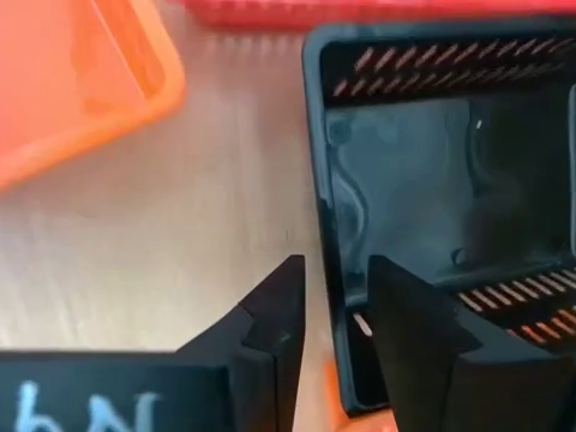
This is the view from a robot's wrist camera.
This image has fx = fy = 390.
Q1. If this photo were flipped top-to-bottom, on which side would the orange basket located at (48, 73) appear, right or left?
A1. Left.

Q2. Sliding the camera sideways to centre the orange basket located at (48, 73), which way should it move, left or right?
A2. Left.

